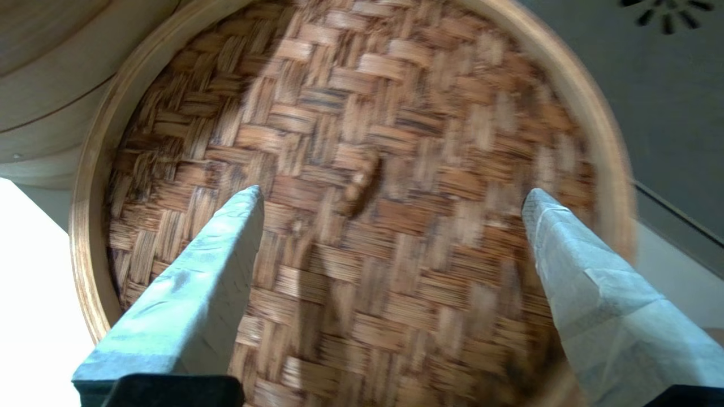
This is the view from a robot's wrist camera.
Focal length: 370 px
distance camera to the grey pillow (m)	Not in this picture
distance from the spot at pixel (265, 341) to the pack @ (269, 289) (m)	Can't see any pack
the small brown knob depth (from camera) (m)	0.168
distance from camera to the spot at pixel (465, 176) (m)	0.173
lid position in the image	(362, 102)
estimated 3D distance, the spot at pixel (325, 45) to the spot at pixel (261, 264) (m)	0.115
